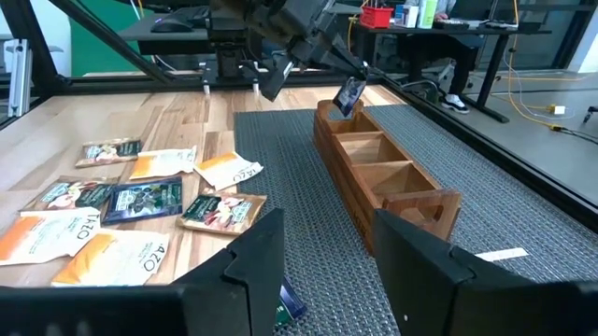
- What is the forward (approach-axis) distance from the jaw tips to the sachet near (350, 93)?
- 30.5 centimeters along the approach axis.
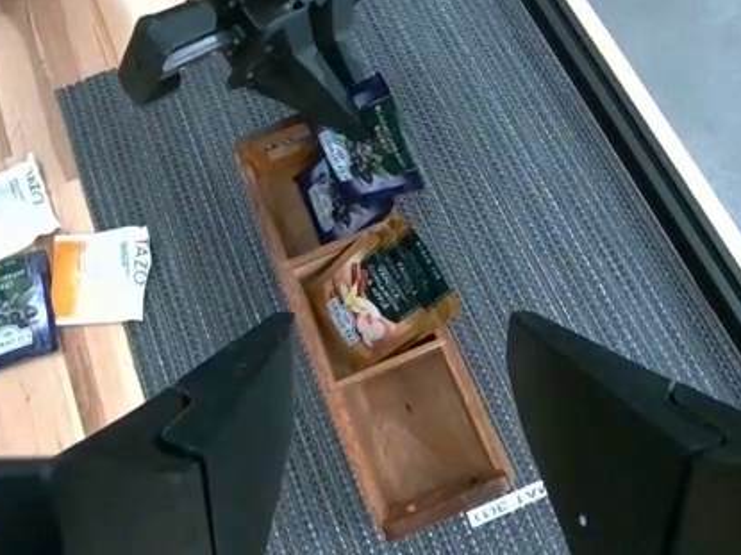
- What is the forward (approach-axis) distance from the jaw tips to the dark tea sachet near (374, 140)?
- 24.0 centimeters along the approach axis.
